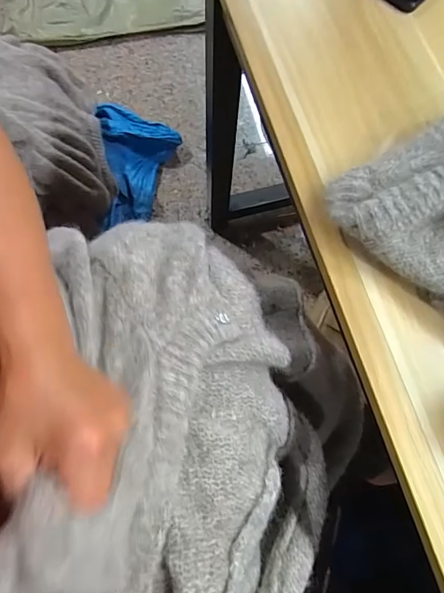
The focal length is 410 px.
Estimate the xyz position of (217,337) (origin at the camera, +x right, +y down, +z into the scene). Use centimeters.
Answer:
(-0.4, 3.5, 35.3)

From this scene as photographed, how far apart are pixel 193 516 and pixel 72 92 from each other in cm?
98.8

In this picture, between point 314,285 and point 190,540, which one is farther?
point 314,285

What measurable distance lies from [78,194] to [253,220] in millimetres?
469

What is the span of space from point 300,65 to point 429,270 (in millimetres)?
336

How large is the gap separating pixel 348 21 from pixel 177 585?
1.875ft

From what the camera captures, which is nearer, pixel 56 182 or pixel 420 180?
pixel 420 180

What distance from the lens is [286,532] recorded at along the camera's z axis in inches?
14.95

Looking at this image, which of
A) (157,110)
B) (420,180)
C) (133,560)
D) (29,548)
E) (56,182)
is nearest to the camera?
(29,548)

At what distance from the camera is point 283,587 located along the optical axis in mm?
347

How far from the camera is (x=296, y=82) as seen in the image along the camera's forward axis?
51.7 cm

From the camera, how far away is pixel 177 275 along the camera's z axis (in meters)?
0.387

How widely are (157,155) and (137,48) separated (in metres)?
0.420

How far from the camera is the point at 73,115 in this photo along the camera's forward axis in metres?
0.871

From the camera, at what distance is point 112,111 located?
1.173 metres

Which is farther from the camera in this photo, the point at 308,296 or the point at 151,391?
the point at 308,296

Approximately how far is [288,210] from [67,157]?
580 millimetres

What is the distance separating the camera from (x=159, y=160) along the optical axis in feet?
3.800

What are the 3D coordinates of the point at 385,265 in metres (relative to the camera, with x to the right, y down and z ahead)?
(0.139, -0.027, 0.345)

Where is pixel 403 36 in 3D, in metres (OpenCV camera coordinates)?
(0.206, -0.295, 0.449)

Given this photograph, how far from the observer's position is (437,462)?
12.53 inches

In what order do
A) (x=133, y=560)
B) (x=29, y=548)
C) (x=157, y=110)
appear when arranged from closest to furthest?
(x=29, y=548) → (x=133, y=560) → (x=157, y=110)

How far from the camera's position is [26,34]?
1.235 m
